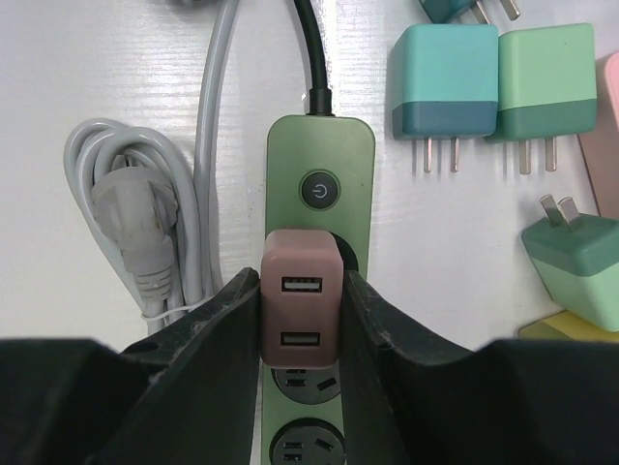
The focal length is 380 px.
how much farther the green power strip seen at (319,155) is than the mauve USB plug seen at (301,325) - 0.036 m.
the mauve USB plug seen at (301,325) → the green power strip seen at (319,155) length - 0.071 m.
the spot at pixel (339,285) depth (from camera) - 0.120 m.
camera depth of the spot at pixel (381,255) - 0.195 m.
the spot at pixel (203,71) or the spot at pixel (430,388) in front - The spot at pixel (430,388).
range to the spot at pixel (302,100) - 0.181 m.
measured depth of the spot at pixel (88,322) - 0.197 m.
lens-to-spot at pixel (458,287) distance - 0.199 m.
